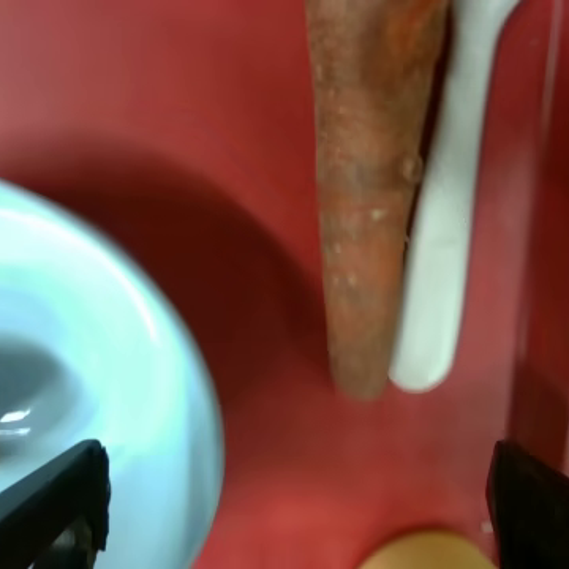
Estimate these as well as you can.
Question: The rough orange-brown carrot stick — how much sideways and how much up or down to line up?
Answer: right by 0.015 metres / up by 0.072 metres

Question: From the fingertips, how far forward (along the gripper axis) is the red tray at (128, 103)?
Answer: about 0.061 metres

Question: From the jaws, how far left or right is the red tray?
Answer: left by 0.042 metres

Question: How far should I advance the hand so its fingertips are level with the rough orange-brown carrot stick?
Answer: about 0.044 metres

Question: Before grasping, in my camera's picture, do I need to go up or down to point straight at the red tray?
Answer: up

